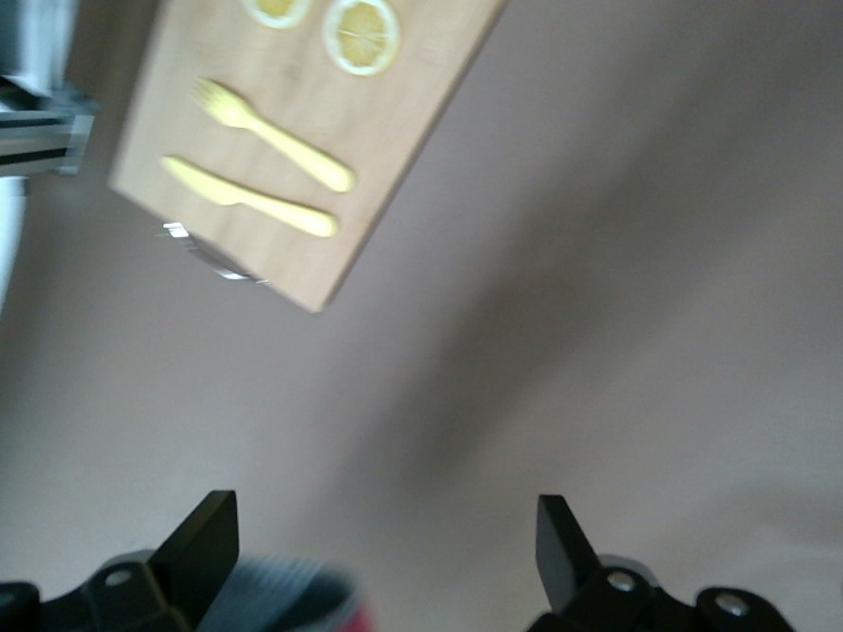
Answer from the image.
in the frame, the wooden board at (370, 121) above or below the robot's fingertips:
Above.
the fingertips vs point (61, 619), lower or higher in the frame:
Higher.
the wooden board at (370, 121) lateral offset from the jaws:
Left by 33 mm.
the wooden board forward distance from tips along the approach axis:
298 mm.
